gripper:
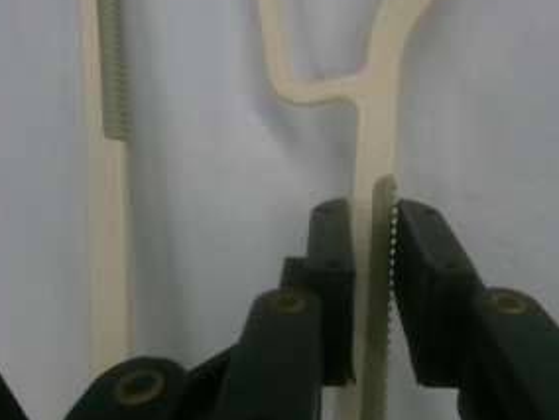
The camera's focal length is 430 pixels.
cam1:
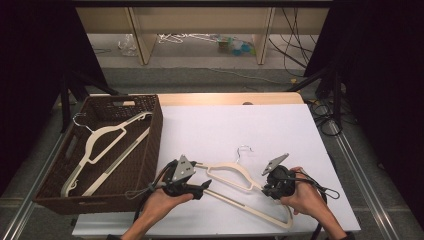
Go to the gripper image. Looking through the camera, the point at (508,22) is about 13.3 cm away.
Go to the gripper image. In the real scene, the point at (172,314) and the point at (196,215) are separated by 3.1 cm, point to point.
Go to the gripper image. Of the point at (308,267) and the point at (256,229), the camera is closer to the point at (308,267).
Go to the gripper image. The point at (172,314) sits 13.8 cm from the camera.
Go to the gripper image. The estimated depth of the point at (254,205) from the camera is 13.8 cm.
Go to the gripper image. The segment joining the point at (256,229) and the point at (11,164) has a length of 8.3 cm.
